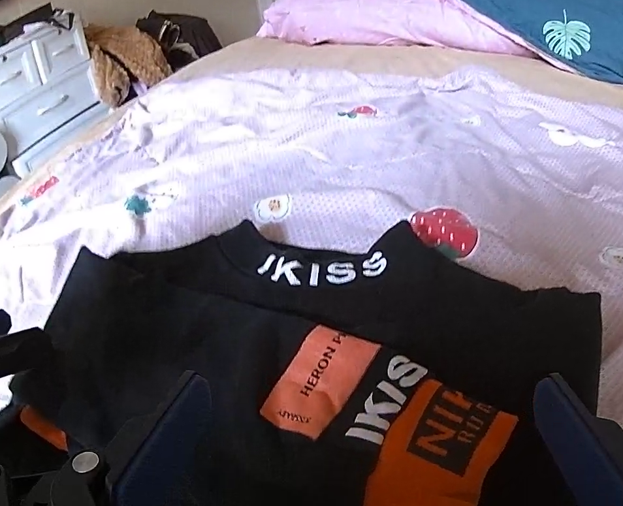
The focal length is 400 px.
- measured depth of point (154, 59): 62.0 inches
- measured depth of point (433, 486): 5.9 inches
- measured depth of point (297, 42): 43.6 inches
